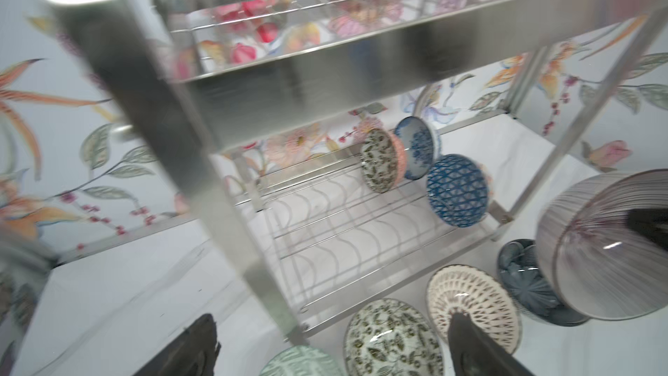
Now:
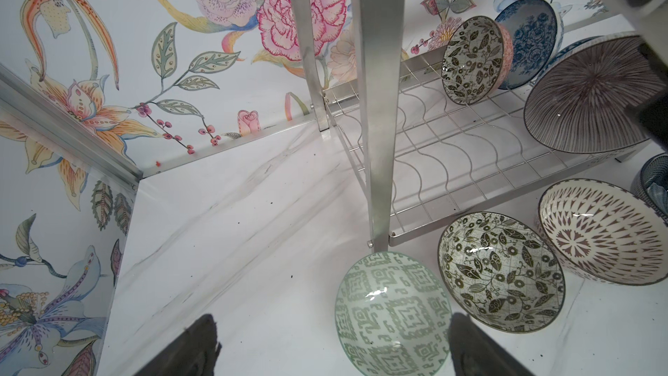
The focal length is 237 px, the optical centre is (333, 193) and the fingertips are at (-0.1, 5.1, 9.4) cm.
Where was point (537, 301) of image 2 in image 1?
out of view
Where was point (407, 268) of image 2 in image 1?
[319, 360]
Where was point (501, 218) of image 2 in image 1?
[398, 304]
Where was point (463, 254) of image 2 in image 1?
[374, 337]
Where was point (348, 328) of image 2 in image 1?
out of view
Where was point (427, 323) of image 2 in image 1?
out of view
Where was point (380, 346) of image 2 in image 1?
out of view
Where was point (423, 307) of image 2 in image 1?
out of view
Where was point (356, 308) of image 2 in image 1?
out of view
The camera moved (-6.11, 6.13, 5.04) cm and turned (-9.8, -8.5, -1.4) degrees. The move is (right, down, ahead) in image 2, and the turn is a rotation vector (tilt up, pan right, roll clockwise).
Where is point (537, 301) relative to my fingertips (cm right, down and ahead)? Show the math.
Match in image 1: out of view, so can't triangulate
Depth ~ 24.5 cm
Right of the camera ~ 21.2 cm
Down from the camera ~ 10.5 cm
From the fingertips = (right, down, depth) - fingertips = (21.2, 10.5, 24.5) - (-0.1, 5.1, 9.4) = (21.3, 5.4, 15.1) cm
Between the fingers? no
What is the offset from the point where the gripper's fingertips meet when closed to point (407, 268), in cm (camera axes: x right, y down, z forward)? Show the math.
Match in image 1: (319, 360)
Lens distortion: small
With the camera's turn undone = (319, 360) rotated by (9.8, 8.5, 1.4) degrees = (351, 306)
Shift in x = 351 - 407 = -56 px
Pixels from centre = 351 - 333 = 18 px
Depth = (focal length * move right - pixels from centre * move ahead) / shift = (237 * (-6.11) - 18 * 5.04) / (-56) = (-1448.07 - 90.72) / (-56) = -1538.79 / (-56) = 27.5 cm
Right of the camera ~ 8.6 cm
Down from the camera ~ 8.2 cm
From the fingertips = (right, down, depth) - fingertips = (8.6, 8.2, 27.5) - (-0.1, 5.1, 9.4) = (8.7, 3.1, 18.1) cm
Between the fingers? no
